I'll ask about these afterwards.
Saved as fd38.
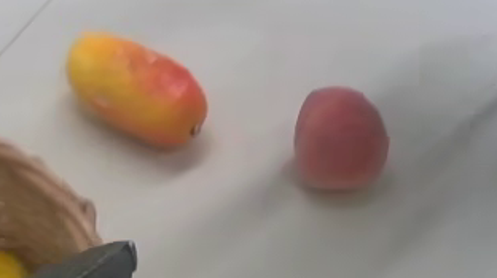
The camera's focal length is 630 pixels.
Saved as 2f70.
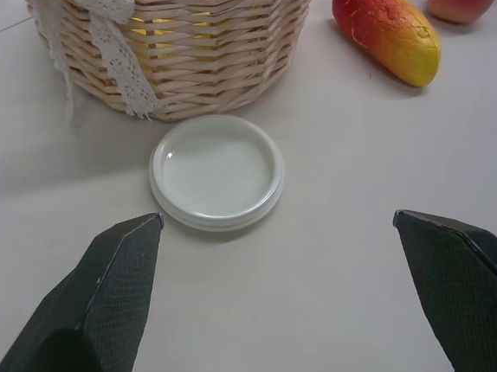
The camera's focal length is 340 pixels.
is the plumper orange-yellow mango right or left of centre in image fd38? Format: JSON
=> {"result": "left"}
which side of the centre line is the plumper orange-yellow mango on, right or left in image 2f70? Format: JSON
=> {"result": "right"}
